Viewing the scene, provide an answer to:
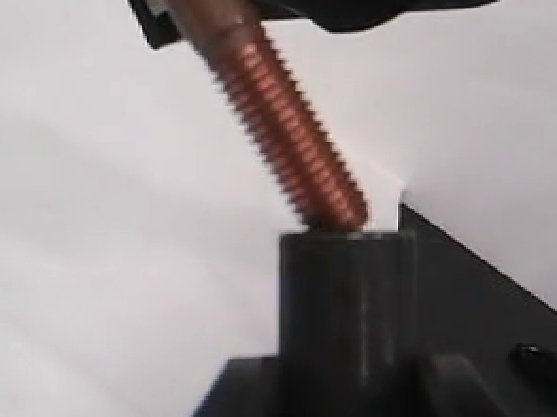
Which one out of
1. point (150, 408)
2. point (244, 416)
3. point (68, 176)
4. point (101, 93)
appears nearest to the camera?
point (244, 416)

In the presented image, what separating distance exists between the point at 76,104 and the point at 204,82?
0.133 metres

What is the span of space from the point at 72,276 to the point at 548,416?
13.89 inches

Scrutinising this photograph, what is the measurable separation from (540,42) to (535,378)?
242mm

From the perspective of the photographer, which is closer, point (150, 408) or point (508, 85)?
point (150, 408)

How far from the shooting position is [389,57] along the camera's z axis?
0.691 meters

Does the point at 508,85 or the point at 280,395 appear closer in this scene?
the point at 280,395

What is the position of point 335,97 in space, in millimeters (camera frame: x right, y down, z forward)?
(44, -87, 718)

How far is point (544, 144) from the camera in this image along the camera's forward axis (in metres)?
0.691

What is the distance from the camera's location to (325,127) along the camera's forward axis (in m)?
0.731

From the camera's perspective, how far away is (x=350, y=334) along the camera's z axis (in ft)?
0.364

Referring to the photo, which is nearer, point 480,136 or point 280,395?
point 280,395

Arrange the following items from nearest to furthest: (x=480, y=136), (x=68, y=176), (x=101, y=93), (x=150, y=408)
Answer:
(x=150, y=408), (x=68, y=176), (x=101, y=93), (x=480, y=136)

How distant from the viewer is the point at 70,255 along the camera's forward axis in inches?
19.96

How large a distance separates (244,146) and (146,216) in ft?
0.445

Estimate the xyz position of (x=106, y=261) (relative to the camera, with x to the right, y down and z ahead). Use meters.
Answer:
(-0.094, 0.029, 0.518)

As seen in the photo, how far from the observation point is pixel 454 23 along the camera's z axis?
0.664m

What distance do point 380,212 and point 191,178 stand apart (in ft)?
0.563

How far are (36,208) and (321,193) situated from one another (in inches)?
16.66

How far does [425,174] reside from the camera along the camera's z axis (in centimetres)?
73.0

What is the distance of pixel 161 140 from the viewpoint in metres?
0.622

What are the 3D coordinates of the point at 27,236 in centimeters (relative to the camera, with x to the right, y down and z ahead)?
(-13.1, 1.5, 49.8)

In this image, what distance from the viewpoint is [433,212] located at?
745 mm
